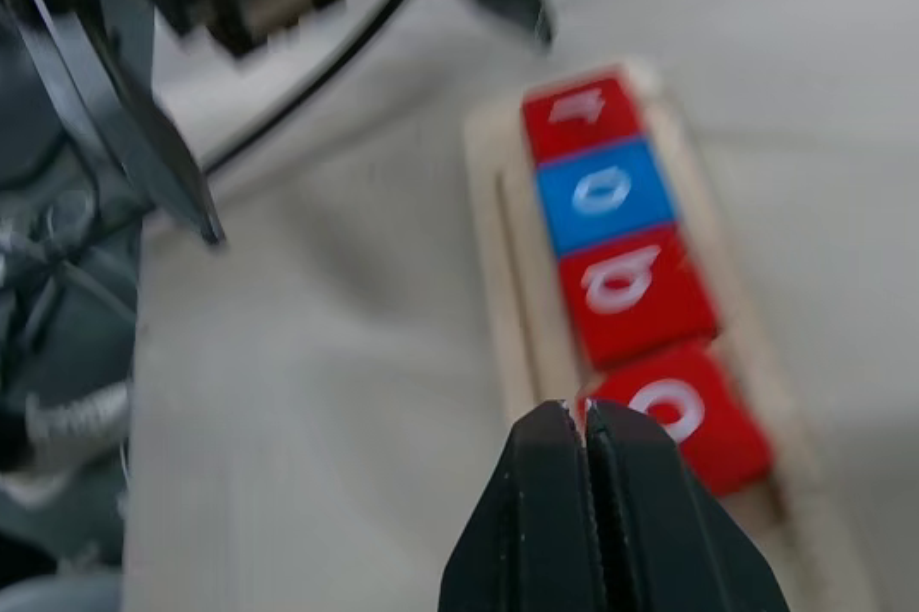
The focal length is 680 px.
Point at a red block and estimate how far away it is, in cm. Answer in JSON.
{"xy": [678, 384], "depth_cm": 13.9}
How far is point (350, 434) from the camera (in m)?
0.181
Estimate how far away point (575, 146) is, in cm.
18.3
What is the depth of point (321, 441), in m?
0.183
